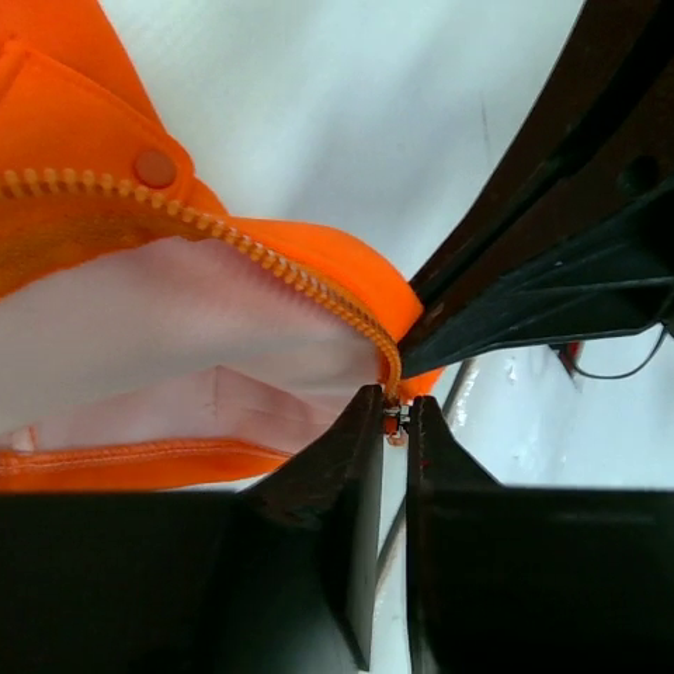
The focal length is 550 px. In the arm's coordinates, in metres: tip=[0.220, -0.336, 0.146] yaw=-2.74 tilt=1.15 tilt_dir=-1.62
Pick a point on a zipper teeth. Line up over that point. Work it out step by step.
Zipper teeth: at (289, 270)
Going straight down, the gripper lands at: (206, 395)
Offset right in the image ≈ -0.035 m, after correcting for the viewing angle (in raw pixels, the point is right of the landing spot)
Offset up in the image ≈ 0.031 m
Image right, in the arm's axes = (cos(yaw), sin(yaw)) = (cos(-2.74), sin(-2.74)) = (-0.920, -0.391)
Image up, in the arm's axes = (-sin(yaw), cos(yaw)) = (0.391, -0.920)
Move = offset right · image right + offset up · image up = -0.035 · (-0.920, -0.391) + 0.031 · (0.391, -0.920) = (0.044, -0.015) m
Goal = tip + move = (0.220, -0.336) + (0.044, -0.015) = (0.264, -0.351) m
Distance to move = √(0.044² + (-0.015)²) = 0.046 m
Lined up already (within 0.02 m)? 0.046 ≥ 0.02, so no
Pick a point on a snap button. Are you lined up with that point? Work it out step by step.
Snap button: at (153, 167)
Going straight down, the gripper lands at: (206, 395)
Offset right in the image ≈ -0.029 m
Offset up in the image ≈ 0.090 m
Image right, in the arm's axes = (cos(yaw), sin(yaw)) = (cos(-2.74), sin(-2.74)) = (-0.920, -0.391)
Image up, in the arm's axes = (-sin(yaw), cos(yaw)) = (0.391, -0.920)
Move = offset right · image right + offset up · image up = -0.029 · (-0.920, -0.391) + 0.090 · (0.391, -0.920) = (0.062, -0.071) m
Goal = tip + move = (0.220, -0.336) + (0.062, -0.071) = (0.282, -0.407) m
Distance to move = √(0.062² + (-0.071)²) = 0.094 m
Lined up (within 0.02 m)? 0.094 ≥ 0.02, so no
